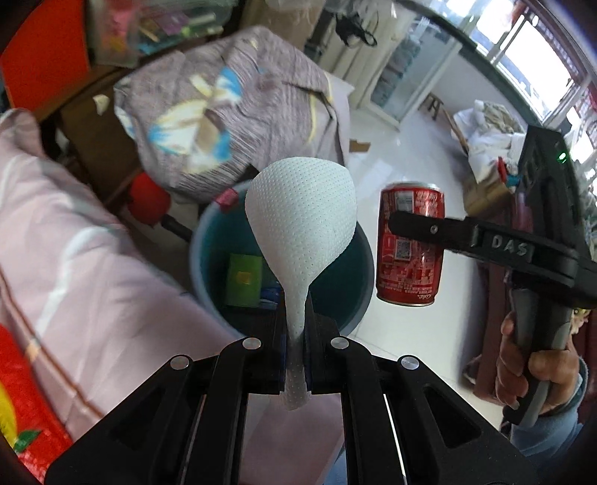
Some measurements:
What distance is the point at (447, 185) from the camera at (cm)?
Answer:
127.8 cm
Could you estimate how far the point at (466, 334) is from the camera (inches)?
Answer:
31.9 in
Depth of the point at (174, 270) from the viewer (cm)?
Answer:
63.2 cm
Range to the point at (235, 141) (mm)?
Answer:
262 mm
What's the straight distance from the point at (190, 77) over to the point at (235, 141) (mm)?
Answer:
146 mm
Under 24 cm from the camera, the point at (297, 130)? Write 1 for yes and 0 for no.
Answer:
0
